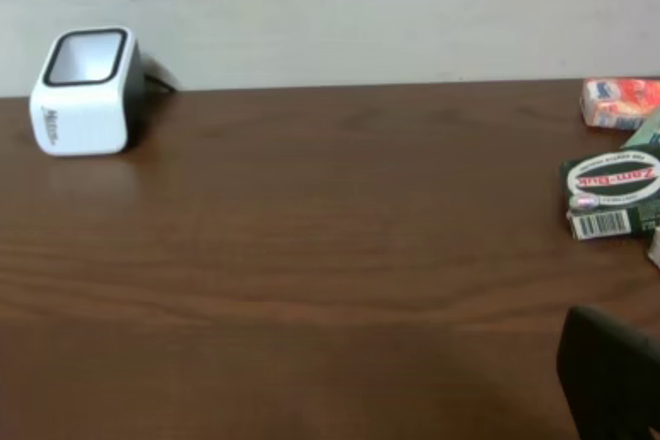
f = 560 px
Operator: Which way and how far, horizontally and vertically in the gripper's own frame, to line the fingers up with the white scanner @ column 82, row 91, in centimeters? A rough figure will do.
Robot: 16 cm left, 7 cm down.
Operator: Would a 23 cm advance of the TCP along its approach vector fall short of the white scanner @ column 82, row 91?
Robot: Yes.
